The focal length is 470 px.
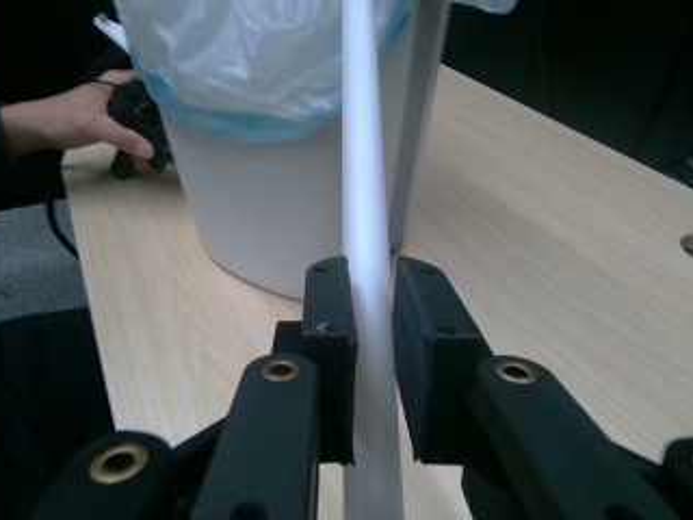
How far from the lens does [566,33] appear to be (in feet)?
4.790

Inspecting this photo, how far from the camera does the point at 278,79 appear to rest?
9.30 inches

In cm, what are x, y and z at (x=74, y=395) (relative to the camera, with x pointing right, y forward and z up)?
(-24.6, 41.2, -12.2)

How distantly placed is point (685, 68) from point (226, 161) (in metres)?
1.528

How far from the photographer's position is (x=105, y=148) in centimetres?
55.5

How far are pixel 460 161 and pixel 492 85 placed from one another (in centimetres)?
129.9

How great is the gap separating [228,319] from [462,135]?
385 millimetres

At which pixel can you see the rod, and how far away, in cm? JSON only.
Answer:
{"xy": [364, 163], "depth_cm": 14.0}

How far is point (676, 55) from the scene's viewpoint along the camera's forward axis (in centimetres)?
133.1

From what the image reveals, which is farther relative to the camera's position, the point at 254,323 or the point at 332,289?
the point at 254,323

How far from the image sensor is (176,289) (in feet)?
1.273

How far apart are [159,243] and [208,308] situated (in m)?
0.100

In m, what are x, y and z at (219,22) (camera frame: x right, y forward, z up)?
(-0.063, 0.230, 0.118)

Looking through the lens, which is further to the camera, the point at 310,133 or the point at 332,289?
the point at 310,133

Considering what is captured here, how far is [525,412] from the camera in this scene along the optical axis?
62mm

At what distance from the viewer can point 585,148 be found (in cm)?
57.2

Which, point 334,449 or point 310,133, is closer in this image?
point 334,449

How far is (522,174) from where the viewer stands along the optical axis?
528 millimetres
